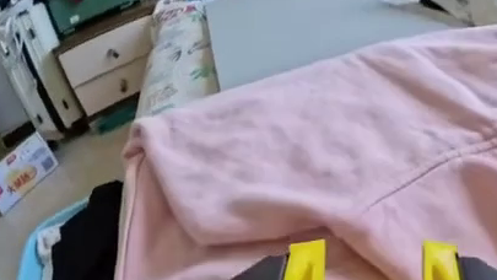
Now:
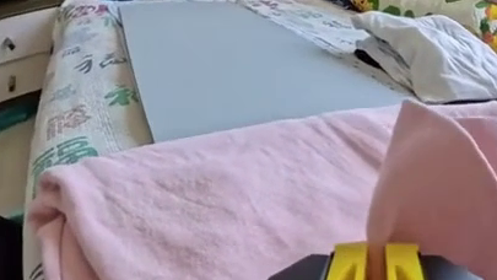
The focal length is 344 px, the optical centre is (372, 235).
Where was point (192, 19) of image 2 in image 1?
[268, 0]
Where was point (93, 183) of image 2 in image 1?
[162, 122]
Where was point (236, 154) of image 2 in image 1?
[272, 88]
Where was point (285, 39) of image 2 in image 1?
[352, 1]
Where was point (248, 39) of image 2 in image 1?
[317, 8]
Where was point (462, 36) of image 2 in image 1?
out of view
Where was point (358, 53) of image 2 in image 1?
[423, 1]
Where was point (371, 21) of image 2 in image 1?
out of view
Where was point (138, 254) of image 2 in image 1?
[184, 159]
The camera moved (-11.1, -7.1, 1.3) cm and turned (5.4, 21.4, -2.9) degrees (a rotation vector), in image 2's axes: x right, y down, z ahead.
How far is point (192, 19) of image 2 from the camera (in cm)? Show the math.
Same point in image 1: (268, 0)
Lens distortion: too large to triangulate
Estimated depth ≈ 86.0 cm
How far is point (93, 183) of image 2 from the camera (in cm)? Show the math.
Same point in image 1: (162, 122)
Lens distortion: too large to triangulate
Estimated depth ≈ 22.9 cm
